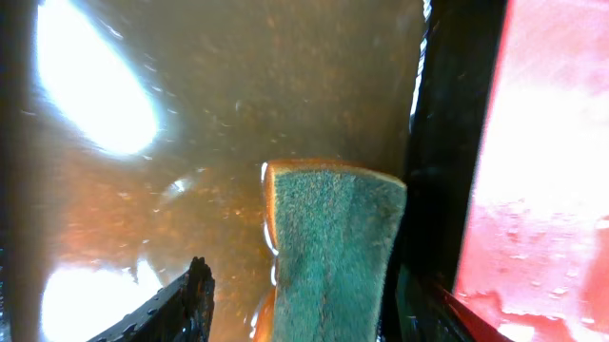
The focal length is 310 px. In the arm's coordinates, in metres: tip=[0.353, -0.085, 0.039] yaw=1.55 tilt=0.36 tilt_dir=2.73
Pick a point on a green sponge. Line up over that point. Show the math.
Green sponge: pixel (335, 202)
Where the gripper would land: (295, 255)
Gap right in the picture ≈ 0.015 m
Gap up in the picture ≈ 0.020 m
Picture right, in the arm's axes = (cos(yaw), sin(yaw)) = (cos(1.55), sin(1.55)) = (0.021, 1.000)
Picture up, in the arm's axes = (-sin(yaw), cos(yaw)) = (-1.000, 0.021)
Move = gap right × picture right + gap up × picture up = 0.015 × (0.021, 1.000) + 0.020 × (-1.000, 0.021) = (-0.020, 0.015) m
Goal = tip + move = (0.353, -0.085) + (-0.020, 0.015) = (0.333, -0.070) m
Length of the move = √((-0.020)² + 0.015²) = 0.025 m
Lined up before moving (within 0.02 m)? 0.025 ≥ 0.02, so no
